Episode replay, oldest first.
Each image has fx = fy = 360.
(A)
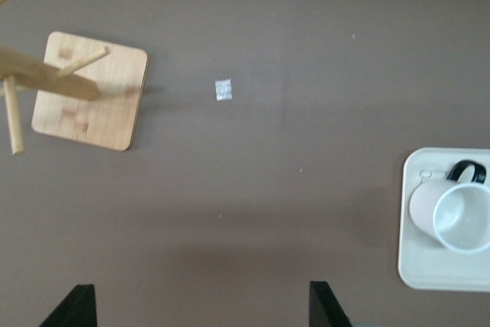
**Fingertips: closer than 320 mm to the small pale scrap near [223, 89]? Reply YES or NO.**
NO

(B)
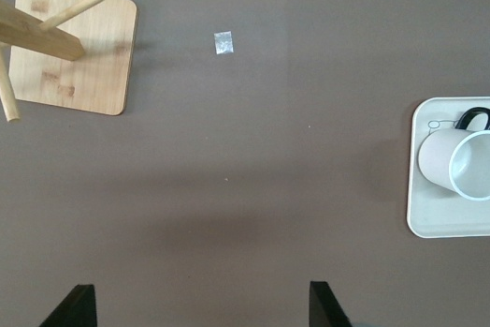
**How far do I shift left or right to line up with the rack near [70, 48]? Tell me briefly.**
For the rack near [70, 48]: 188 mm left.

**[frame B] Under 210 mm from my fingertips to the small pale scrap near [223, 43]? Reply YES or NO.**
NO

